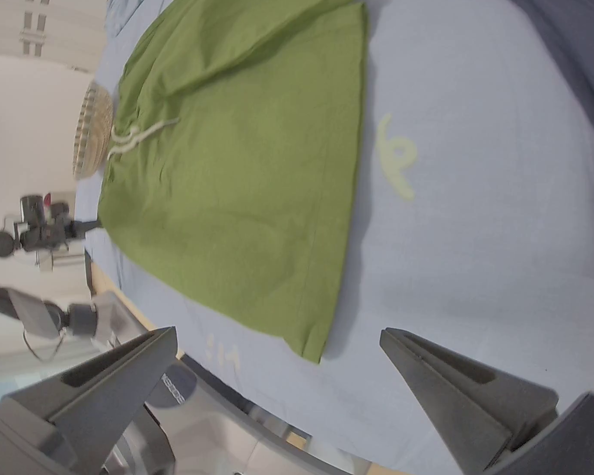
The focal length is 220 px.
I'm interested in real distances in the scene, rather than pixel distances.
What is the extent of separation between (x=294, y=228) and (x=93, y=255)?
2.363 feet

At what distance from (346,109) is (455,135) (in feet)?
0.224

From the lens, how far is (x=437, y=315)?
11.2cm

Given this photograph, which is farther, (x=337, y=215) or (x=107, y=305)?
(x=107, y=305)

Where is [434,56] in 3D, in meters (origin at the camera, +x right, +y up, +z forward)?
(0.087, 0.107, 0.099)

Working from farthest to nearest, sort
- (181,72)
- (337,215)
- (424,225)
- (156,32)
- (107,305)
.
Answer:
(107,305)
(156,32)
(181,72)
(337,215)
(424,225)

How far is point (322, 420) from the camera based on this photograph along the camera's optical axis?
0.495ft

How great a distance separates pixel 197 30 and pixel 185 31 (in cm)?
2.3

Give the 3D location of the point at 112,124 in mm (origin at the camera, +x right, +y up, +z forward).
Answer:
(-452, 277, 399)

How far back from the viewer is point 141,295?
0.309m

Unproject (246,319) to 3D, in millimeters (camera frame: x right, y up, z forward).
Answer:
(-42, -69, 180)

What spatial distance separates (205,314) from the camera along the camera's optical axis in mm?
218

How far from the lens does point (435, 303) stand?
11.3cm

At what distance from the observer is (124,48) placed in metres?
0.425

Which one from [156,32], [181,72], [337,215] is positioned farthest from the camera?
[156,32]

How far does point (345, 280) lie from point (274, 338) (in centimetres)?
8.0

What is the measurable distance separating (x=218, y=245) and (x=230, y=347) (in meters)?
0.101

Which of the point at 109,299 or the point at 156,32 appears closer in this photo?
the point at 156,32

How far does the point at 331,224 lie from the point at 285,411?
16.7 cm

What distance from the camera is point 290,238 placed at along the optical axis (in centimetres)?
16.0

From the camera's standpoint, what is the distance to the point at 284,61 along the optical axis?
153mm

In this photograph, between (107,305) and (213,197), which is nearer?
(213,197)

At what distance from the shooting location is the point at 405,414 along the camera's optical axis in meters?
0.119
